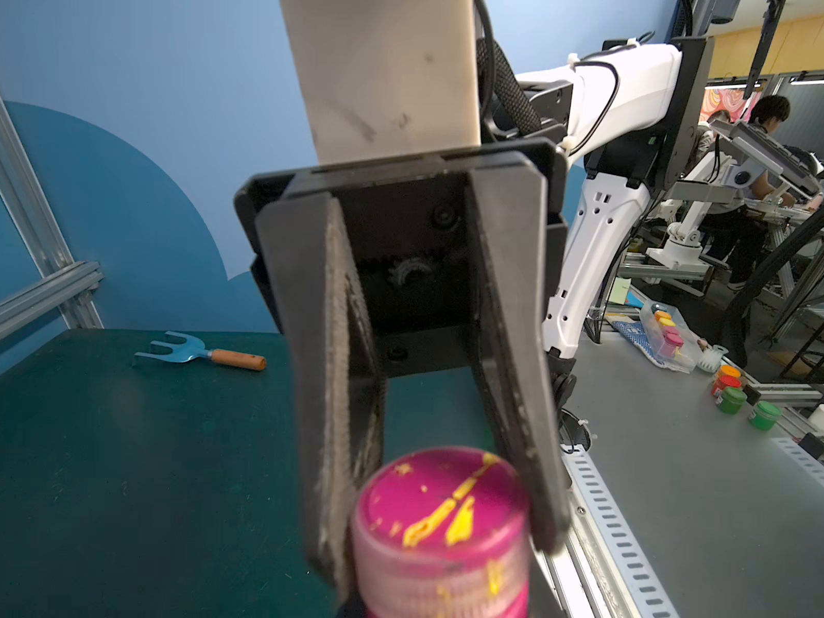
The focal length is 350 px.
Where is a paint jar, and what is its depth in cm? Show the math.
Pixel: (438, 518)
Edges: (351, 532), (528, 532)
Apparent size = 528 - 351 = 177 px
True size ~ 3.0 cm
Distance = focal length * true size / apparent size = 350 * 3.0 / 177 = 5.9 cm
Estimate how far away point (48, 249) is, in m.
0.530
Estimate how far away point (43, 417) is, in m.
0.435
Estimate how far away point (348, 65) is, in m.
0.086
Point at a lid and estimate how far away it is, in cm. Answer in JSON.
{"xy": [734, 393], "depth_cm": 61.0}
